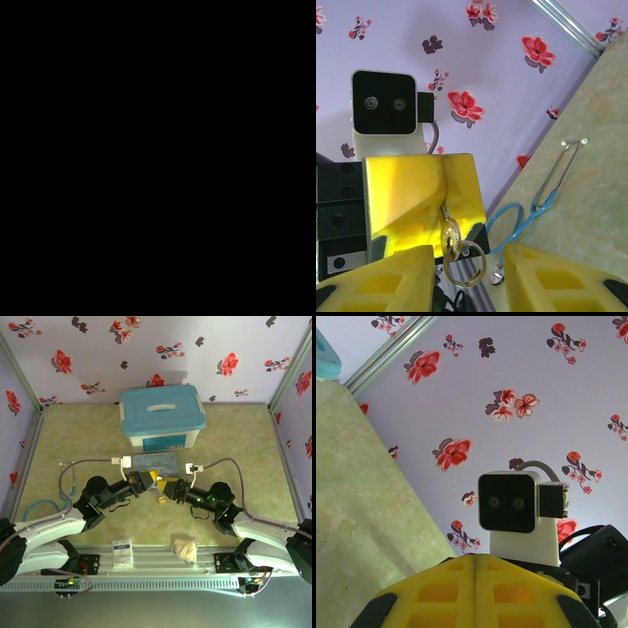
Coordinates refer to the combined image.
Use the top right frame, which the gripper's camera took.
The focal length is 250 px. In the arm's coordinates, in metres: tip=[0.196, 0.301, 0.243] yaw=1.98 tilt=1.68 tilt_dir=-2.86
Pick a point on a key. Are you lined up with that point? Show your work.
Key: at (448, 233)
Going straight down, the gripper lands at: (468, 255)
Error right in the image ≈ -0.002 m
Error up in the image ≈ 0.010 m
Image right, in the arm's axes = (cos(yaw), sin(yaw)) = (cos(1.98), sin(1.98)) = (-0.398, 0.917)
Image up, in the arm's axes = (-sin(yaw), cos(yaw)) = (-0.917, -0.398)
Move = error right * image right + error up * image up = -0.002 * (-0.398, 0.917) + 0.010 * (-0.917, -0.398) = (-0.008, -0.006) m
New position = tip + move = (0.196, 0.301) + (-0.008, -0.006) = (0.188, 0.295) m
Length of the move = sqrt((-0.008)^2 + (-0.006)^2) = 0.010 m
Lined up (within 0.02 m)? 0.010 < 0.02, so yes
